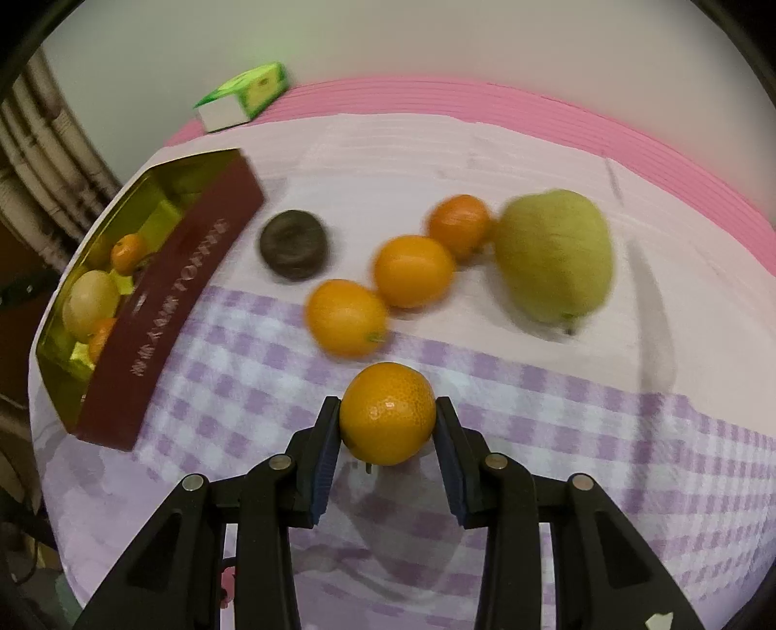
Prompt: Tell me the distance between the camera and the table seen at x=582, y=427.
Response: around 0.118 m

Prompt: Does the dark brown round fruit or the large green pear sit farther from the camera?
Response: the dark brown round fruit

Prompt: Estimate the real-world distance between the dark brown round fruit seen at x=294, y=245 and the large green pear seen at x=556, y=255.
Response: around 0.132 m

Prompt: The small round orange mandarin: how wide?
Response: around 0.035 m

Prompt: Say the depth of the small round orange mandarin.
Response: around 0.098 m

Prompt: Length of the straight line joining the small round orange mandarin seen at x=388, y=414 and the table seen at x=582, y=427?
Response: around 0.100 m

